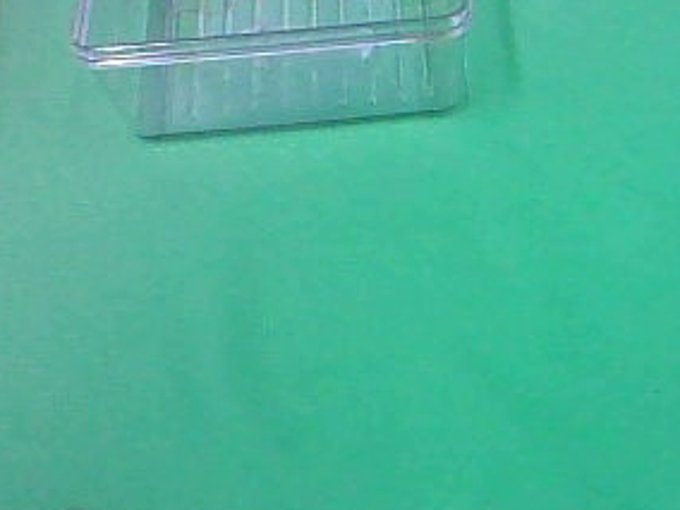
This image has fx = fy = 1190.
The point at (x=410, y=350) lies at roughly 381 millimeters from the camera.
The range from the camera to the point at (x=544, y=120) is 428 millimeters.
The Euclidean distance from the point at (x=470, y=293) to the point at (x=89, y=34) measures 156 millimeters.
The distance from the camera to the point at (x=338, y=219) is 415 millimeters.
